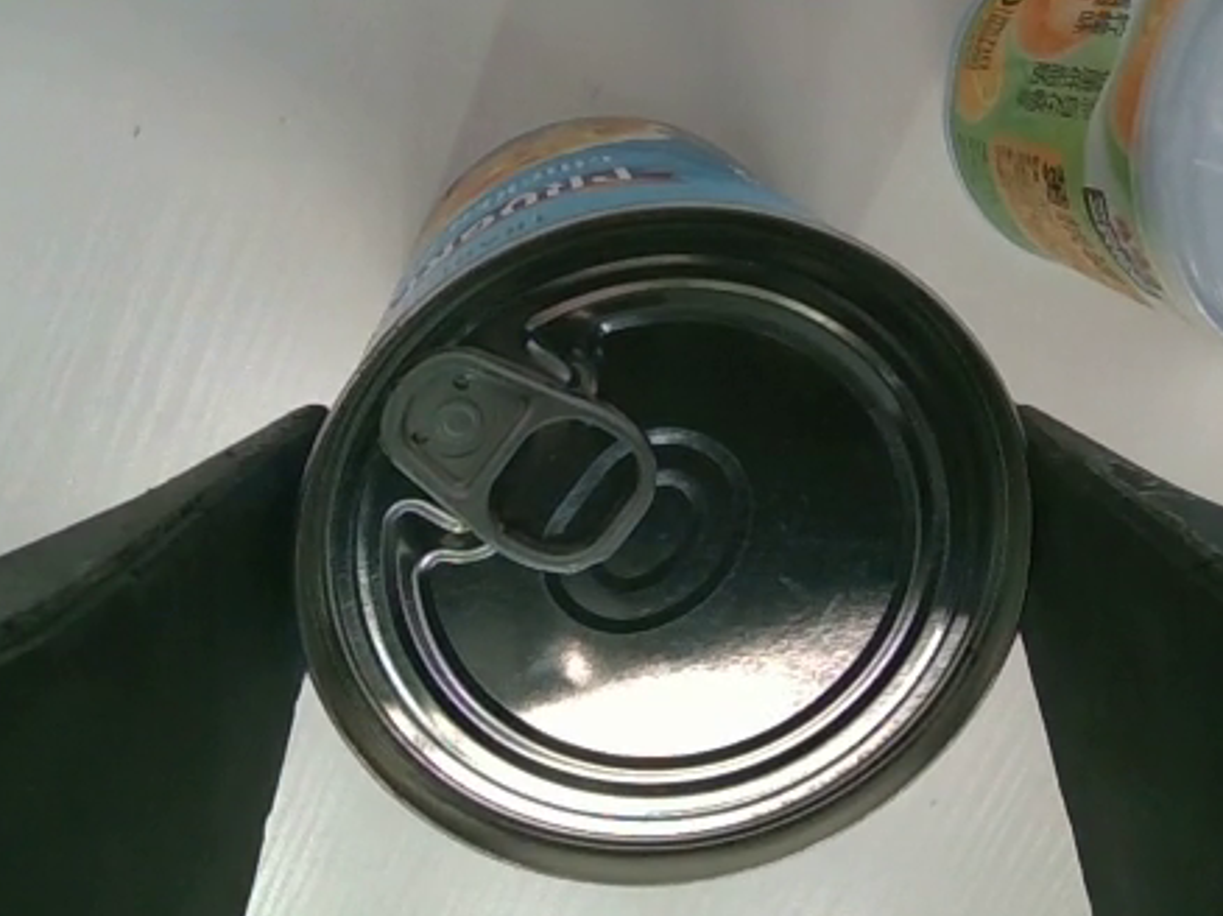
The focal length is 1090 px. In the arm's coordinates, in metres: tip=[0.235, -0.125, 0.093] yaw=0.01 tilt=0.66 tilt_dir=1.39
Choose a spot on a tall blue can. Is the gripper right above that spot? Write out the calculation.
Tall blue can: pixel (660, 607)
Where the gripper would land: (662, 436)
Gap right in the picture ≈ -0.004 m
Gap up in the picture ≈ -0.009 m
Picture right, in the arm's axes = (cos(yaw), sin(yaw)) = (cos(0.01), sin(0.01)) = (1.000, 0.010)
Picture up, in the arm's axes = (-sin(yaw), cos(yaw)) = (-0.010, 1.000)
Move = gap right · picture right + gap up · picture up = -0.004 · (1.000, 0.010) + (-0.009) · (-0.010, 1.000) = (-0.004, -0.009) m
Goal = tip + move = (0.235, -0.125) + (-0.004, -0.009) = (0.231, -0.134) m
Length of the move = √((-0.004)² + (-0.009)²) = 0.010 m
Lined up (within 0.02 m)? 0.010 < 0.02, so yes
